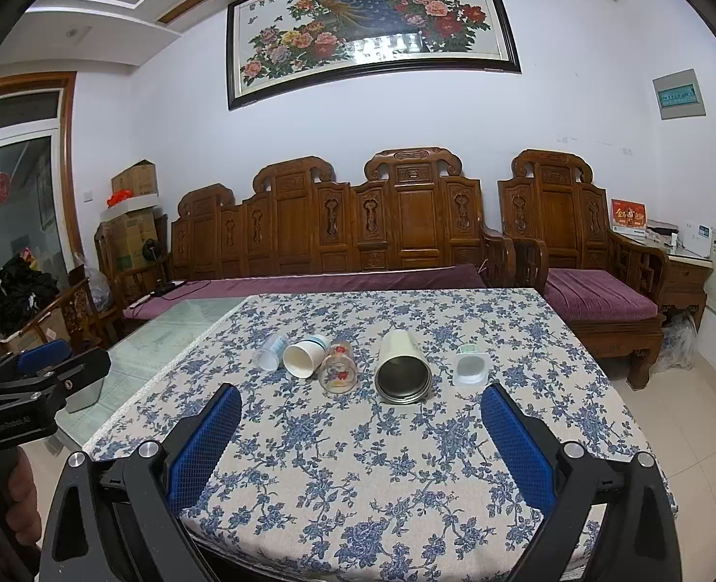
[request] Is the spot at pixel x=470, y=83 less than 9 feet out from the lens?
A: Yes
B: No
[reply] A
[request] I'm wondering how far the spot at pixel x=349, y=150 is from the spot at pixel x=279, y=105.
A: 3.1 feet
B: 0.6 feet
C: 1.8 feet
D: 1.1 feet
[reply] C
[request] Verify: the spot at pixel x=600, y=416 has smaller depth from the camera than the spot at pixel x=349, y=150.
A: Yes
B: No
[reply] A
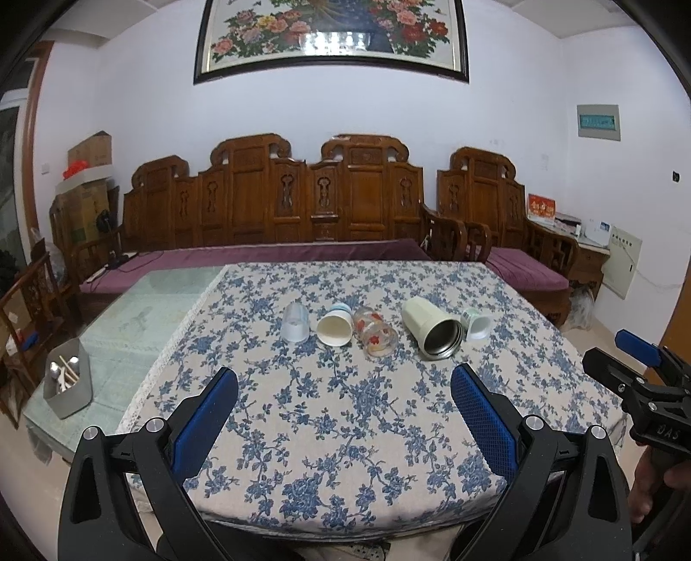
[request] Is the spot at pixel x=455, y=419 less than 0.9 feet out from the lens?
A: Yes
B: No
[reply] B
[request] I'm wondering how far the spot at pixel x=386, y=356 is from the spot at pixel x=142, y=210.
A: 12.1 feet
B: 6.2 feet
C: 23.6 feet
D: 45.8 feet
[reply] B
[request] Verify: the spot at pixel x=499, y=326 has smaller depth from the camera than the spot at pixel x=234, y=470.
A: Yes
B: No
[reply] B
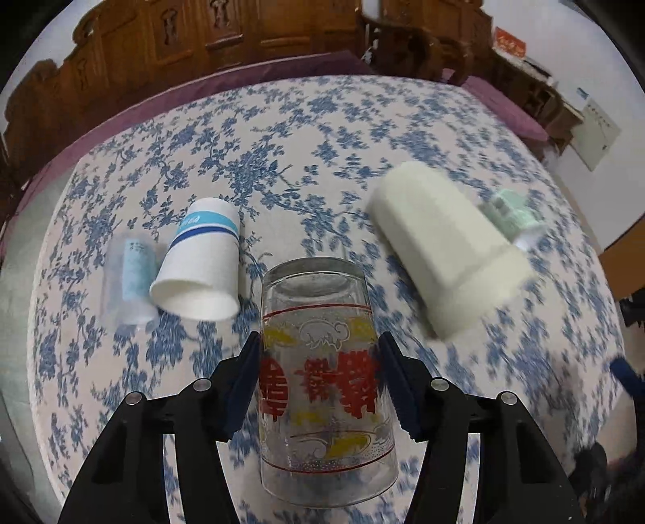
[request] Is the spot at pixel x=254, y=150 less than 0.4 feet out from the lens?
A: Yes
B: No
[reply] B
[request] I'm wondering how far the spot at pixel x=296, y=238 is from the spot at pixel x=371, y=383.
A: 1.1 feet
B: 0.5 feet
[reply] B
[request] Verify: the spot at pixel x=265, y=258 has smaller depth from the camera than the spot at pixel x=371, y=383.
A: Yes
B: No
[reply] B
